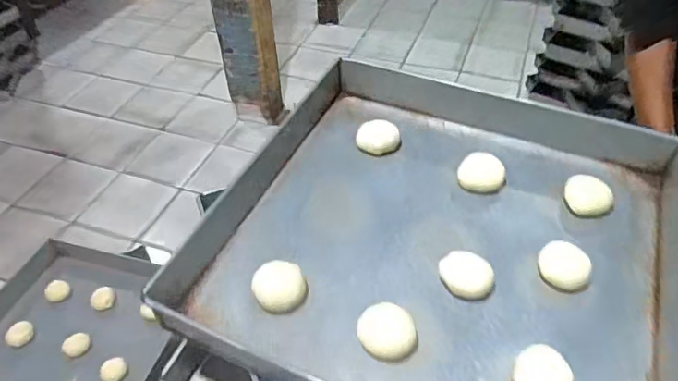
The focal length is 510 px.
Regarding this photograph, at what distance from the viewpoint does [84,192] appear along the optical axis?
204.6 centimetres

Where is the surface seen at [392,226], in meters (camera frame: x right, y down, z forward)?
(0.063, 0.042, 0.606)

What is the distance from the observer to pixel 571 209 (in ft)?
1.973

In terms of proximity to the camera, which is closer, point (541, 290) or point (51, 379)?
point (541, 290)

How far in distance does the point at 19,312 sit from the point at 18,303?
1.9 centimetres

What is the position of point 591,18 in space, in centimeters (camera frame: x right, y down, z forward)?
(93.6, -63.5, 190.4)

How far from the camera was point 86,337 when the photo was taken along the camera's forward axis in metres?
1.087

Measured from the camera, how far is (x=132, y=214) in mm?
2075

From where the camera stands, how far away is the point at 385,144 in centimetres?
67.8

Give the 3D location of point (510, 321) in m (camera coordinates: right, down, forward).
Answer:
(0.170, 0.130, 0.510)

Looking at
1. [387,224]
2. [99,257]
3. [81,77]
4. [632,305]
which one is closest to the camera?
[632,305]

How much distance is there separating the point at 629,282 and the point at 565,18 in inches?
67.57

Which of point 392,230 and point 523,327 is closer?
point 523,327

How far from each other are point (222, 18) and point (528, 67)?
1.625 m

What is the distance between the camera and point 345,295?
0.546m

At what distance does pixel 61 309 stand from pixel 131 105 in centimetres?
172.0

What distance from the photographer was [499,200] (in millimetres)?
628

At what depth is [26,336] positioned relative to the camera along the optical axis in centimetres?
112.4

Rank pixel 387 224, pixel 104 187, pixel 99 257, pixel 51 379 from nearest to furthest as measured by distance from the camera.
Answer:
pixel 387 224 < pixel 51 379 < pixel 99 257 < pixel 104 187

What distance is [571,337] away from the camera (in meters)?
0.495

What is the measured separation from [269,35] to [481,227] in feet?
5.361

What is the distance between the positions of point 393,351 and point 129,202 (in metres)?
1.844

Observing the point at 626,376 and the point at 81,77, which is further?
the point at 81,77
